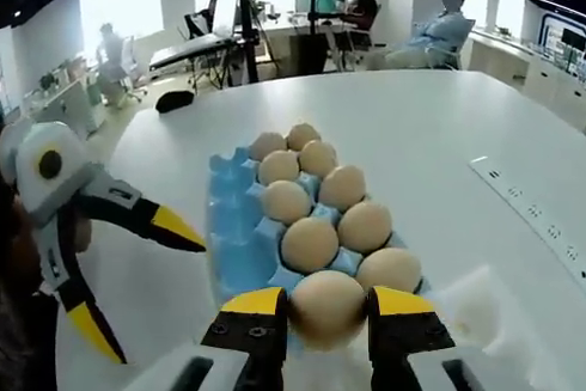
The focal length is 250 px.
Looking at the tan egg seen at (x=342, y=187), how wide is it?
1.5 in
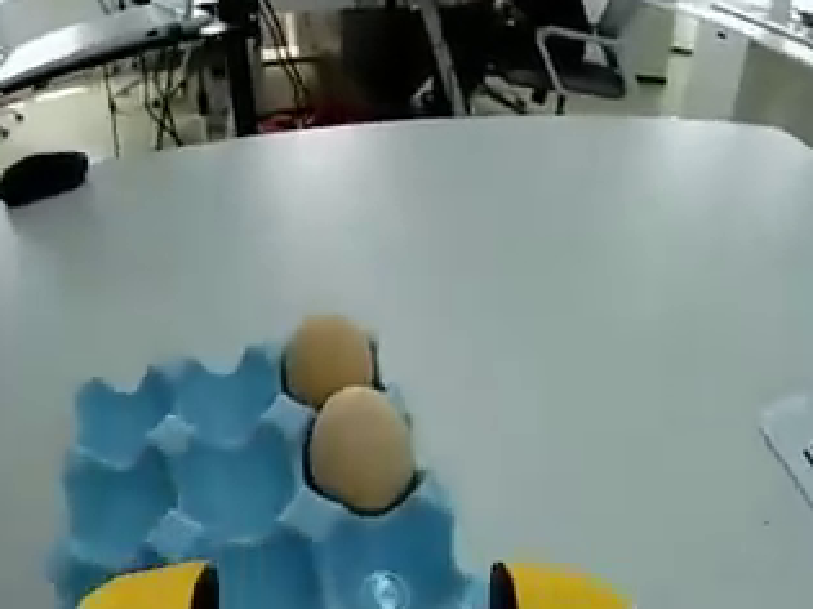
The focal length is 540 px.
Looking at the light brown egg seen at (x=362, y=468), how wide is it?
1.5 in
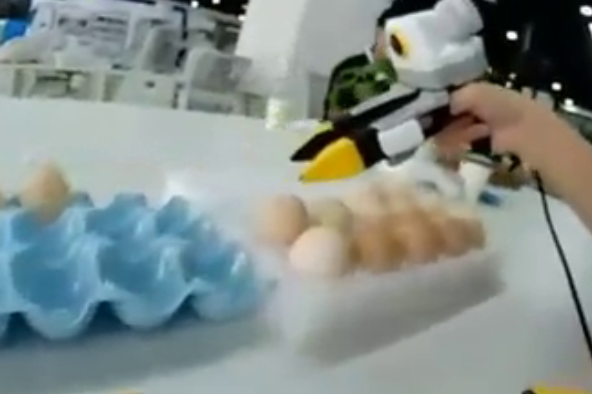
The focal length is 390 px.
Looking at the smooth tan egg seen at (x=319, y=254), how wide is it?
1.4 in
